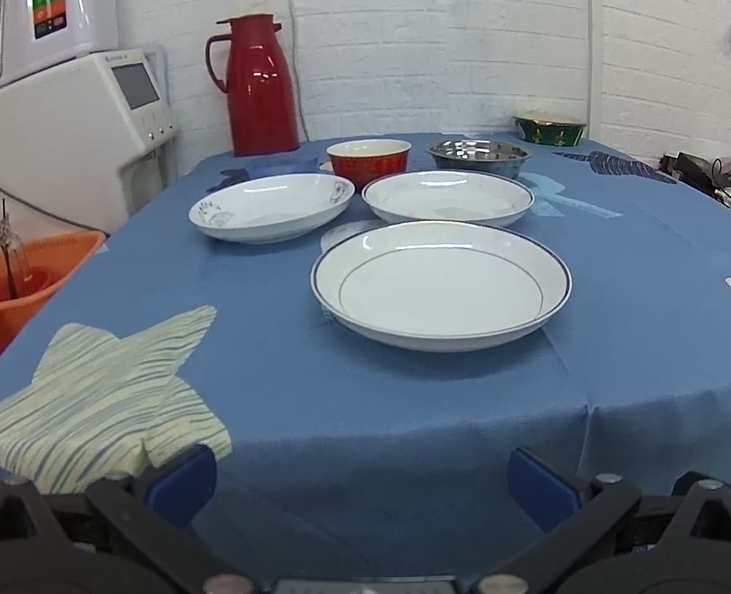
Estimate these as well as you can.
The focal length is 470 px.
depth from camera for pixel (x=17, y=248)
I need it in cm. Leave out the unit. 63.6
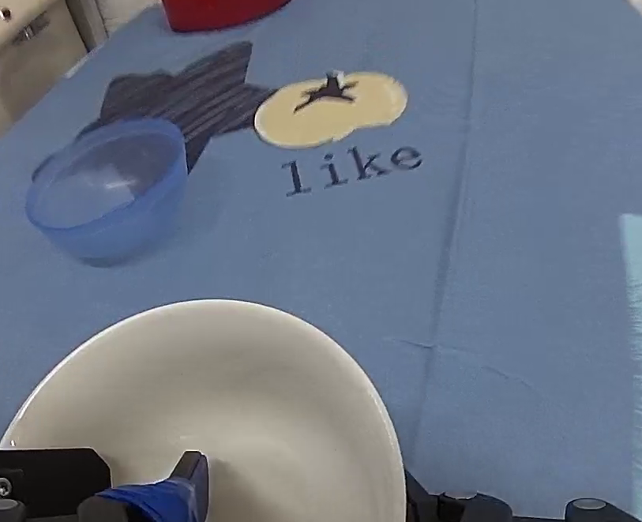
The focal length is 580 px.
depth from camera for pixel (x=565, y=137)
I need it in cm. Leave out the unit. 33.8
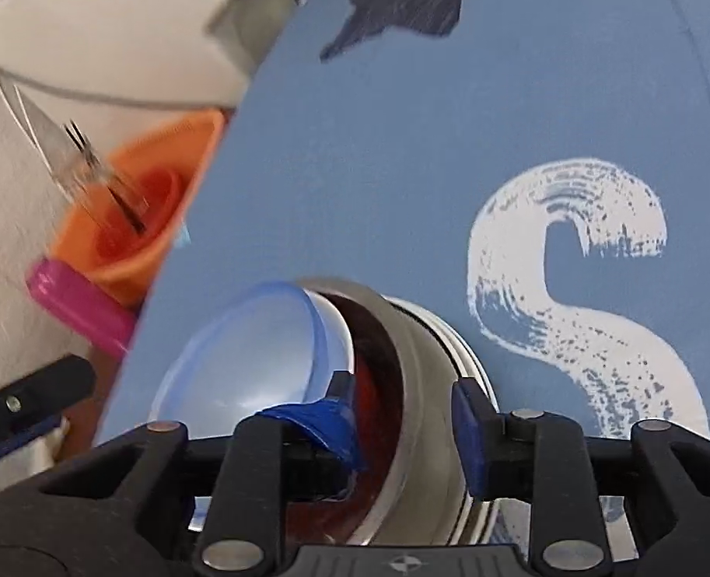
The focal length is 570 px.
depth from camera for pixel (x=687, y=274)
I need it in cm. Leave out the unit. 21.6
